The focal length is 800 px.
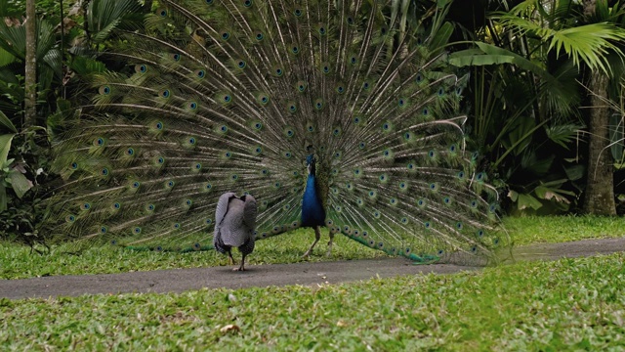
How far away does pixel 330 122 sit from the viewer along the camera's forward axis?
898 cm

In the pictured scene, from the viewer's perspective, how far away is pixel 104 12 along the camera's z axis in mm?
12578

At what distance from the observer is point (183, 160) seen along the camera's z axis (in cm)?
902

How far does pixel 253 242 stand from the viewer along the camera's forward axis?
8.12m

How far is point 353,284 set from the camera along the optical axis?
22.6ft

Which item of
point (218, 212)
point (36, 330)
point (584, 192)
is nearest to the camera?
point (36, 330)

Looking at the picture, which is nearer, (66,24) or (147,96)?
(147,96)

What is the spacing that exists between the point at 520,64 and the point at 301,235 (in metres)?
4.34

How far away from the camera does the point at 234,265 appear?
8.52 m

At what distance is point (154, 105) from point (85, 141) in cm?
88

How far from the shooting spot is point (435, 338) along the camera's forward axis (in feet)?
15.2

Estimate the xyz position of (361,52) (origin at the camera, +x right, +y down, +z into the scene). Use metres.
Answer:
(0.56, -1.39, 9.07)

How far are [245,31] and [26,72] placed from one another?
405cm

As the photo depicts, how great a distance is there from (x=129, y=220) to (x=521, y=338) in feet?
18.1

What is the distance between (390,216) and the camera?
8648 millimetres

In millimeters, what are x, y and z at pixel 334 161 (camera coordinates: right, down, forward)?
(245, -158, 8977)

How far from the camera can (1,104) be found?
1248 cm

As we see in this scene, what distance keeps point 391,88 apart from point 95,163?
3415 mm

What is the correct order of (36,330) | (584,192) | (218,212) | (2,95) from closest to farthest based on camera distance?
(36,330), (218,212), (2,95), (584,192)

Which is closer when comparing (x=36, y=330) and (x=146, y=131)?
(x=36, y=330)

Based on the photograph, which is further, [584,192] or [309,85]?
[584,192]

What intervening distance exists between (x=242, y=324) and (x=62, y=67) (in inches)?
344

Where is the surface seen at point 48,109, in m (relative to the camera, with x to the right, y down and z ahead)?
(-4.20, -1.06, 12.78)
